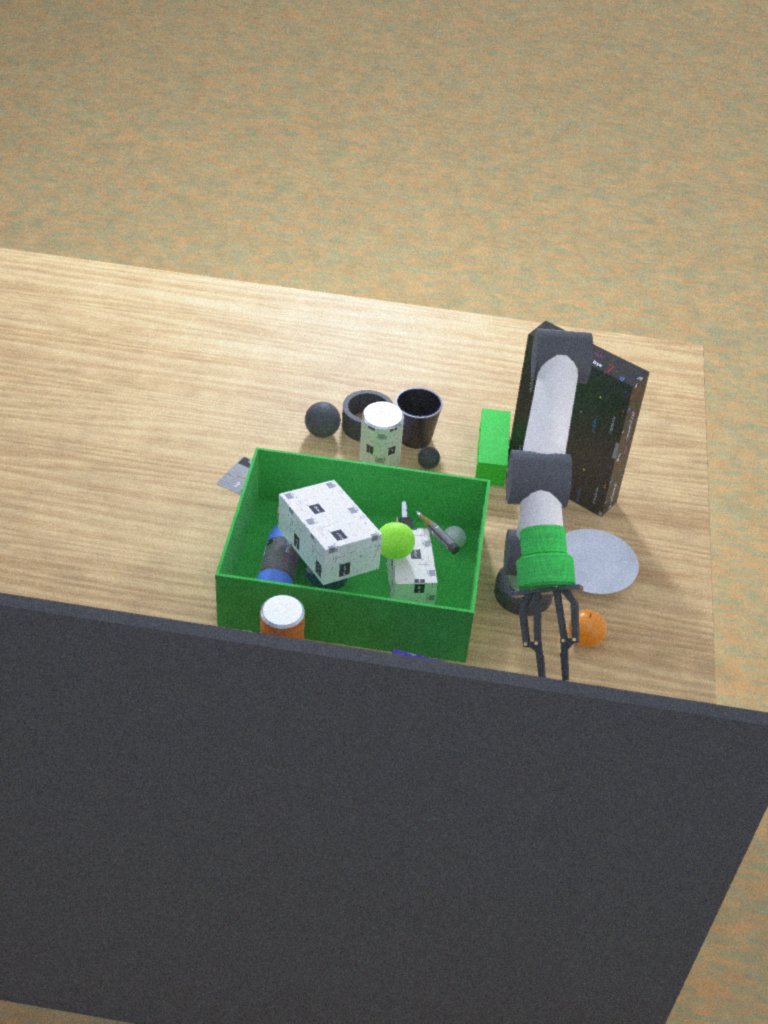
Which one is closer to the lens, the cup seen at 418,415 or the surface at 310,887, in this image? Answer: surface at 310,887
Need depth of the surface at 319,457 from the camera. [m] Digits only. Answer: 2.24
Quick one: depth of the marker seen at 440,534, in m? Digits only. Answer: 2.16
please estimate depth for the ball seen at 428,457
[m] Digits only. Answer: 2.38
what depth is the plate seen at 601,561 at
[m] Digits only. Answer: 2.26
the depth at the surface at 239,623, in m? Digits only. Answer: 2.10
Pick the nearer of the surface at 347,579 and the surface at 581,130. Answer: surface at 347,579
From where this photo was taken, how far away is the surface at 614,527, in m? Digits only. Answer: 2.33
